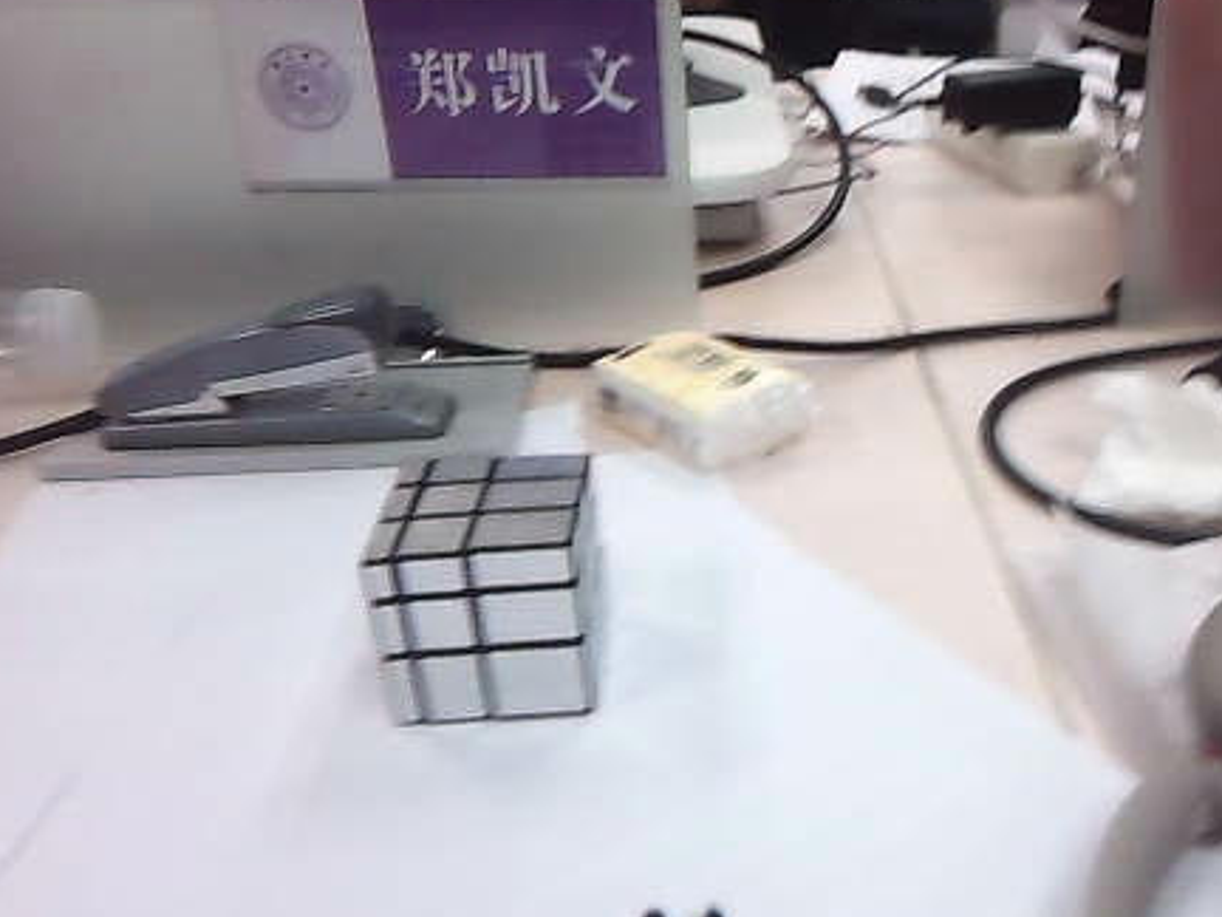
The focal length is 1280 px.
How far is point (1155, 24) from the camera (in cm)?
57.2
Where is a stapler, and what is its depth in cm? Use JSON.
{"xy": [295, 375], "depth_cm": 51.4}
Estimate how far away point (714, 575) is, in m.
0.437
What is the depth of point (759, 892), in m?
0.313
